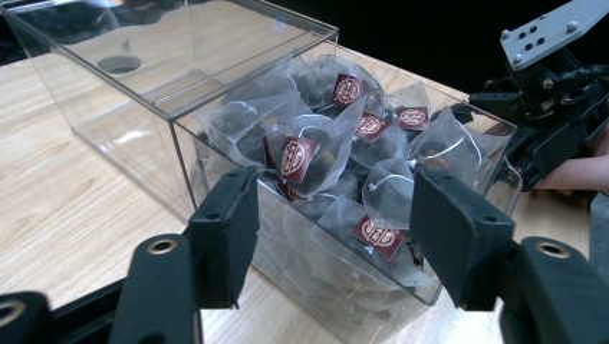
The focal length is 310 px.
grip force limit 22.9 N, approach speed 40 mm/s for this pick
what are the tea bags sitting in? a clear plastic box
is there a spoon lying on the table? no, no spoon there
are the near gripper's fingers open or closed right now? The gripper is open.
Who's farther from the camera here, point (178, 205) or point (398, 142)? Tell me briefly. That would be point (178, 205).
Am I right that point (369, 209) is closer to the camera than point (243, 301), or not? True or false? true
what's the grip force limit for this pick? 22.9 N
Calculate the distance from the tea bags at (309, 154) to point (75, 280). Use centimetres. Tell me briefly. My estimate is 18.1 centimetres.
the depth at the tea bags at (309, 154) (centimetres)? Tell me briefly. Looks like 13.9 centimetres.
